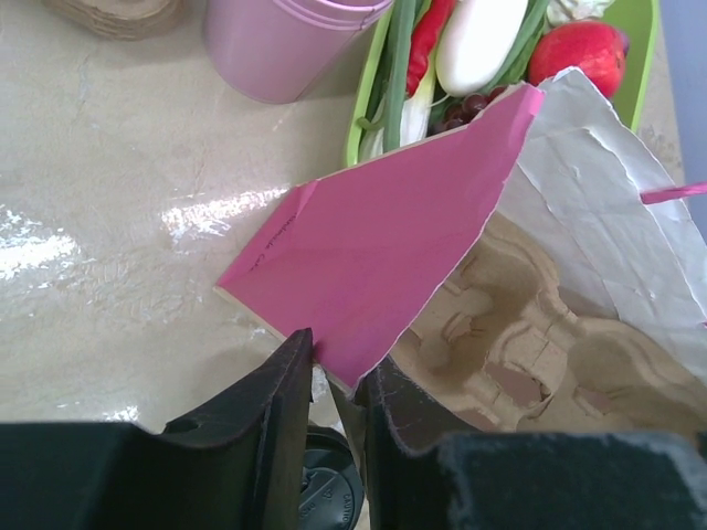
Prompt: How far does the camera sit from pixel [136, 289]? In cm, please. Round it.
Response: Roughly 32 cm.

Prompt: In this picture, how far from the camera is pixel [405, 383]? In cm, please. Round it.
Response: Estimated at 10 cm.

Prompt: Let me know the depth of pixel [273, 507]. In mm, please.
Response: Roughly 77 mm from the viewpoint.

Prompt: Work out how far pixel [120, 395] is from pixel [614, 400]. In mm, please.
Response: Straight line: 335 mm.

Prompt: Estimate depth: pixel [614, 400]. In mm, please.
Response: 235 mm.

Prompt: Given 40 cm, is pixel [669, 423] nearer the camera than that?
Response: Yes.

